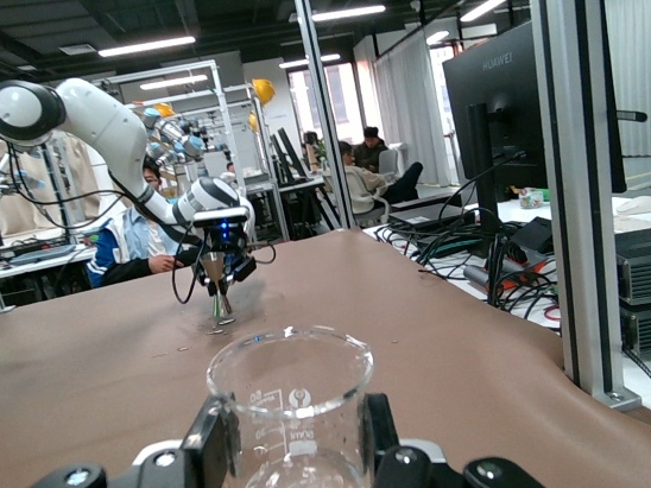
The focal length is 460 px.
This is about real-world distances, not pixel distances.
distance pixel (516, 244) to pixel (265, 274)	63.0 centimeters
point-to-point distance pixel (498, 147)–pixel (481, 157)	8.5 centimeters
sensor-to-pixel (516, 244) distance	83.9 centimeters
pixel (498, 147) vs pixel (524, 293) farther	Pixel (498, 147)
